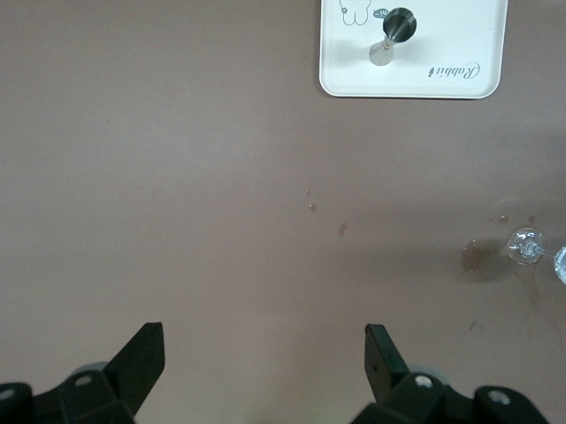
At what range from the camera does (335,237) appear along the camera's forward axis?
2.093 feet

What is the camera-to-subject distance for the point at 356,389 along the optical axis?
67.8cm

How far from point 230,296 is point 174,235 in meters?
0.158

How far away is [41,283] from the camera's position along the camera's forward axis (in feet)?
2.196

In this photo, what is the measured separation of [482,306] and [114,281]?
70.9cm

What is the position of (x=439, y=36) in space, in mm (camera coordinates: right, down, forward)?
(264, -308, 582)

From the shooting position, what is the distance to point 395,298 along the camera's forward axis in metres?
0.650

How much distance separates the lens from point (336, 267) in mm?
646

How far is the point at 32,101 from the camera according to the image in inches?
24.45

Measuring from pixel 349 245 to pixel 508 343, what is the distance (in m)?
0.364

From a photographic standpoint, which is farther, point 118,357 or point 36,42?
point 36,42

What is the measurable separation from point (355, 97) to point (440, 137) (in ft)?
0.548

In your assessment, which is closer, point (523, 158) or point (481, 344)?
point (523, 158)

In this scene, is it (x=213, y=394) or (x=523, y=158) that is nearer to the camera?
(x=523, y=158)

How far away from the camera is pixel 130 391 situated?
12.1 cm

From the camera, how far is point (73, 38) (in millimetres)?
604

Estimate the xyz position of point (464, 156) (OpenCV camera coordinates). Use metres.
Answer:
(0.320, -0.106, 0.610)

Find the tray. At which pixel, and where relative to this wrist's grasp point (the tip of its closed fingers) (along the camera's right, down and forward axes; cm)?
(496, 53), offset (37.1, -34.1, 41.8)
